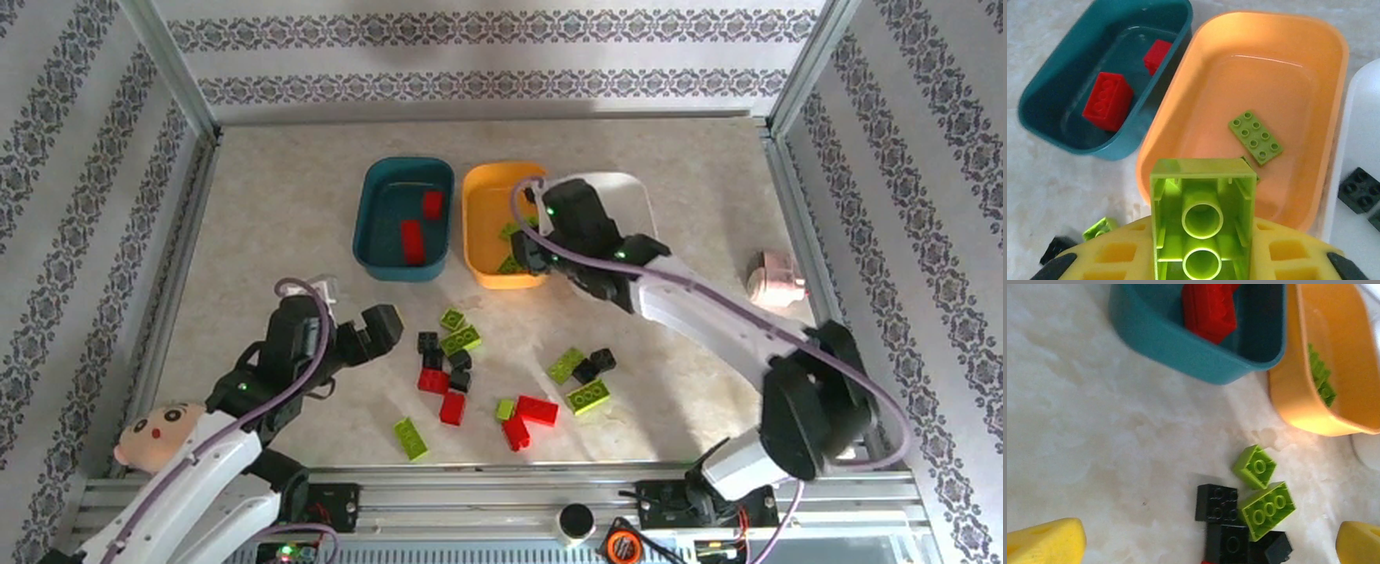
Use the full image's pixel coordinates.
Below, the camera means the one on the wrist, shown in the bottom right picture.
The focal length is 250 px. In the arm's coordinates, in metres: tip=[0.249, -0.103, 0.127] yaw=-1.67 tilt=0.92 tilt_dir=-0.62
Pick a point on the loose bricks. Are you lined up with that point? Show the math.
Loose bricks: pixel (1265, 506)
Where the gripper would land if lowered vertically: (1123, 526)
Gap right in the picture ≈ 0.124 m
Gap up in the picture ≈ 0.017 m
Picture right, in the arm's axes = (cos(yaw), sin(yaw)) = (cos(-1.67), sin(-1.67)) = (-0.099, -0.995)
Picture up, in the arm's axes = (-sin(yaw), cos(yaw)) = (0.995, -0.099)
Move = gap right · picture right + gap up · picture up = 0.124 · (-0.099, -0.995) + 0.017 · (0.995, -0.099) = (0.005, -0.125) m
New position = tip + move = (0.249, -0.103) + (0.005, -0.125) = (0.254, -0.228) m
Distance to move = √(0.005² + (-0.125)²) = 0.125 m
Lined up (within 0.02 m)? 0.125 ≥ 0.02, so no
